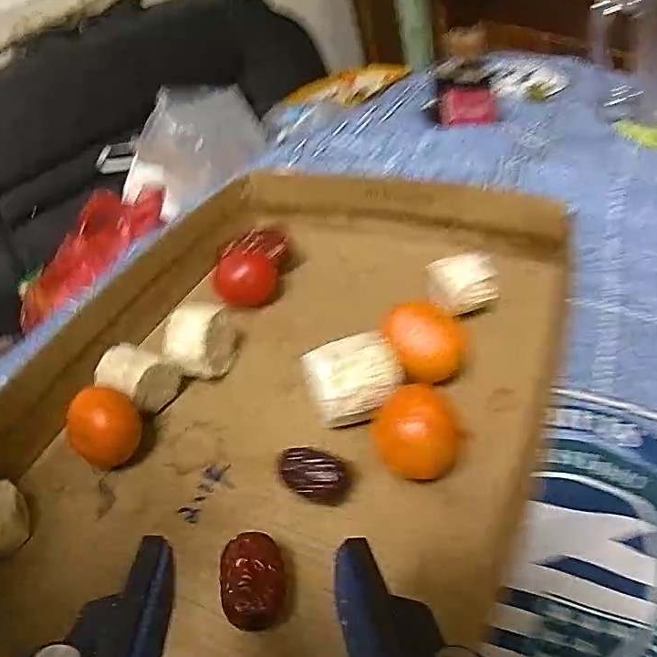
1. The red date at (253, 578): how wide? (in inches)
Approximately 0.9 in.
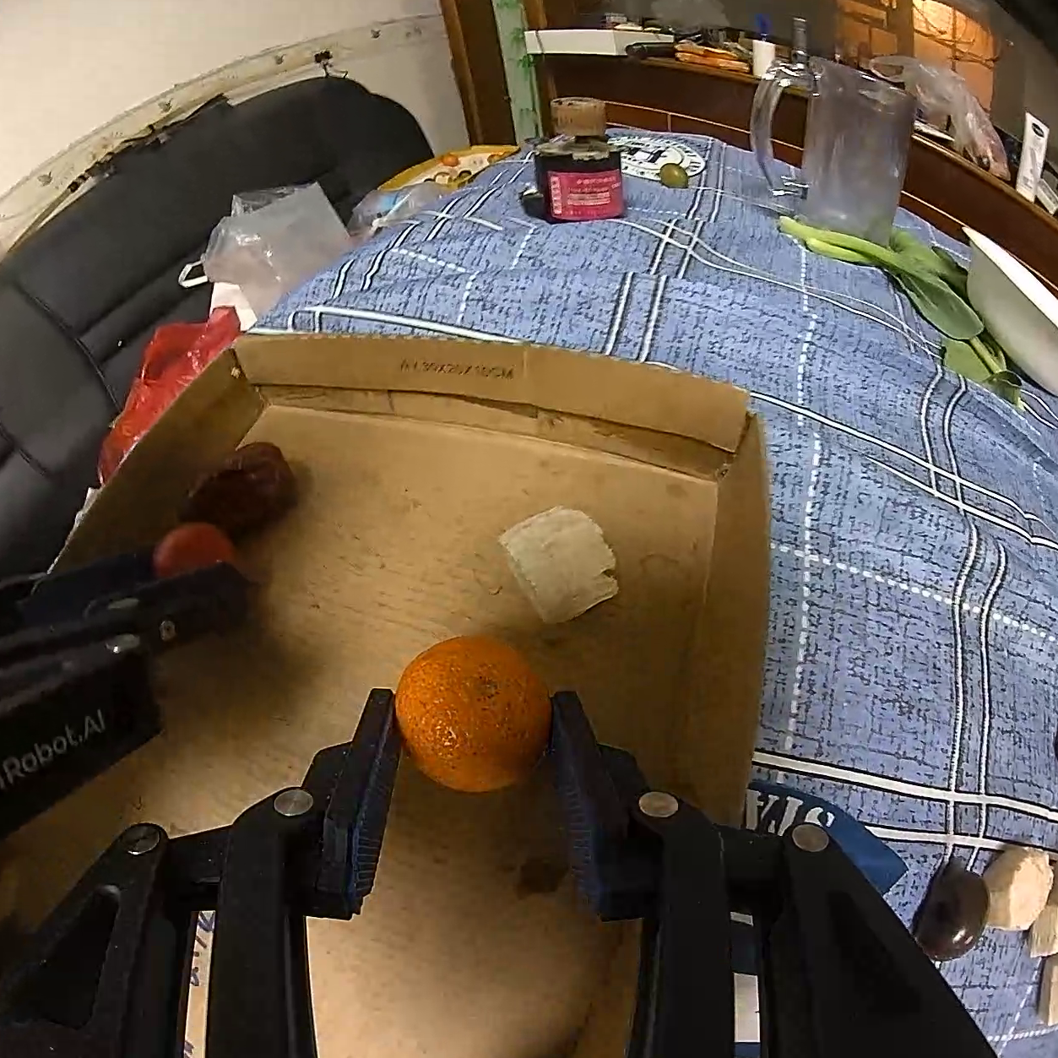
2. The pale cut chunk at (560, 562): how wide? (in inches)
Approximately 1.0 in.
